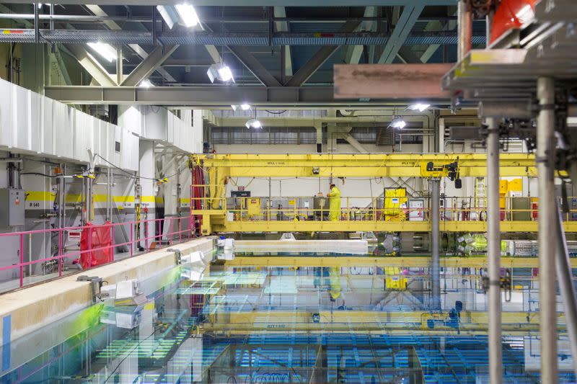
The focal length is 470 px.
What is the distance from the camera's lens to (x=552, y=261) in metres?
2.68

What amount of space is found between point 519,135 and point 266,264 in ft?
37.6

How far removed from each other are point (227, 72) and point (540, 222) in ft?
33.6

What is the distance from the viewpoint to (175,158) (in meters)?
21.2

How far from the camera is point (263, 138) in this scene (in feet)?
96.8

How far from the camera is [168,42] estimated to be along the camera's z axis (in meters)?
10.3

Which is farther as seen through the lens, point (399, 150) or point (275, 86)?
point (399, 150)

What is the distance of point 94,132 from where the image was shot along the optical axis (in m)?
13.0

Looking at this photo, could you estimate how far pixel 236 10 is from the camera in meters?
11.8

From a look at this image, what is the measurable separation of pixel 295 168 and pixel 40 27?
384 inches

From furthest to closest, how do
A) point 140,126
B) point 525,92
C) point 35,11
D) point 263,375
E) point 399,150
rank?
point 399,150
point 140,126
point 35,11
point 263,375
point 525,92

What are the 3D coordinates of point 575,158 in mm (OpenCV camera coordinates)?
(1855, -219, 3031)

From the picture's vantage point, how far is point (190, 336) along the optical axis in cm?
672

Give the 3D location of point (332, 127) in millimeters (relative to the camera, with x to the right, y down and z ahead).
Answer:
(2684, -3993, 28812)

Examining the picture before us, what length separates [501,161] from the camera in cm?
1797

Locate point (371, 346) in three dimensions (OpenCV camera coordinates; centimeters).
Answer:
(112, 207, 630)

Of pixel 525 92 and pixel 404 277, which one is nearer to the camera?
pixel 525 92

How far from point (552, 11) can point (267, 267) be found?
1215cm

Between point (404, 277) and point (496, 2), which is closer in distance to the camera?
point (496, 2)

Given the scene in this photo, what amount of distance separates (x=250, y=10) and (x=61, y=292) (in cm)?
788

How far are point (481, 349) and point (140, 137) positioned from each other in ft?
44.3

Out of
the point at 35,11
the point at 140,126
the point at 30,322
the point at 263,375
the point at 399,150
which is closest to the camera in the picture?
the point at 263,375

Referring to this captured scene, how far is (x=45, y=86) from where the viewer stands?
12.2 meters
